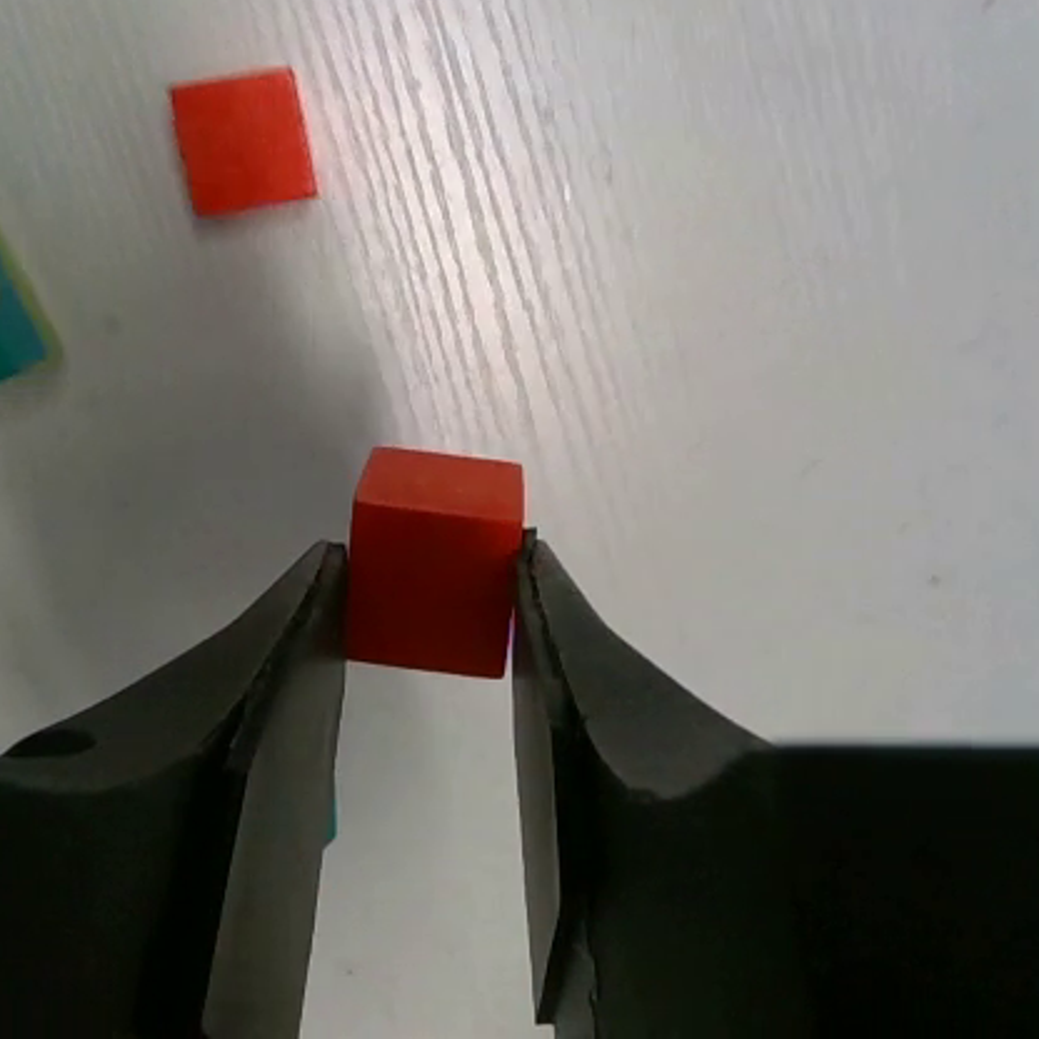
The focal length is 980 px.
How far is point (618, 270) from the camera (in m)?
0.23
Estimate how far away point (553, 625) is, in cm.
10.6
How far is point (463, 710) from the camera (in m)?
0.25
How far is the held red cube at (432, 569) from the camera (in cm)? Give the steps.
True size ≈ 3.3 cm
Edges: (421, 669), (445, 456)
Size in pixels = √((445 - 421)² + (669 - 456)²) = 214 px
Distance = focal length × true size / size in pixels = 980 × 3.3 / 214 = 15.1 cm
